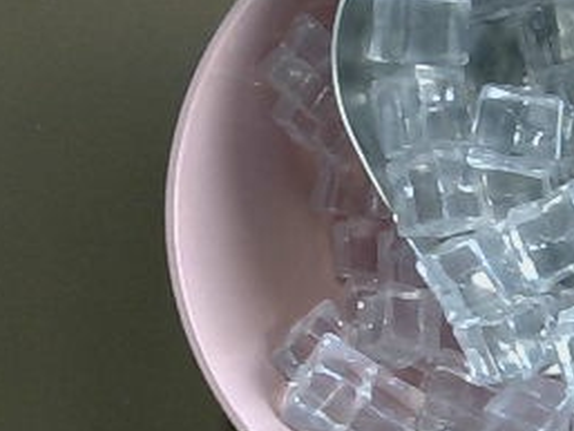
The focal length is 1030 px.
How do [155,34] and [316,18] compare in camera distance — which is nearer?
[316,18]

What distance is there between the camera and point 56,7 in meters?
0.412

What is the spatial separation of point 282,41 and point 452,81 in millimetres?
58

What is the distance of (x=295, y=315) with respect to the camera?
0.358m

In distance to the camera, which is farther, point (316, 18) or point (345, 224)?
point (345, 224)

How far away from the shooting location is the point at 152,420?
0.391 meters

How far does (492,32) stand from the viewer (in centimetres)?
30.5

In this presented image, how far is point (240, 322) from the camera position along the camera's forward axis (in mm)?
325

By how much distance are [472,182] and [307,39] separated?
0.072 m

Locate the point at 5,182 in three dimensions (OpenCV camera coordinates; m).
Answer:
(-0.107, -0.012, 0.407)

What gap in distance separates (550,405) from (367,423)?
2.33 inches

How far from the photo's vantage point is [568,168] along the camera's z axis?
0.969 feet

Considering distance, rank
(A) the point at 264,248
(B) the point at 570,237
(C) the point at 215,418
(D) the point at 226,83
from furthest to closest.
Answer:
1. (C) the point at 215,418
2. (A) the point at 264,248
3. (D) the point at 226,83
4. (B) the point at 570,237

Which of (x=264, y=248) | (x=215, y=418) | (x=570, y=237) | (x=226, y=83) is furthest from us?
(x=215, y=418)

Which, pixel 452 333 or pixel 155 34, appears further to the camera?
pixel 155 34

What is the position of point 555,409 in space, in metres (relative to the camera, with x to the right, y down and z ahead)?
(0.079, 0.057, 0.295)

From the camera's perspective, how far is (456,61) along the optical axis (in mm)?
303

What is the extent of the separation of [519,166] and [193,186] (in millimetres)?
95

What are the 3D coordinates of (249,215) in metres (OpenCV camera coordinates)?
(-0.012, 0.000, 0.340)

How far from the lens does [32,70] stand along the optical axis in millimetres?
410

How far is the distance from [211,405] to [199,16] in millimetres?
148

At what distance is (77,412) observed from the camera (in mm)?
395

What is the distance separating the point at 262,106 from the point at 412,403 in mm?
107
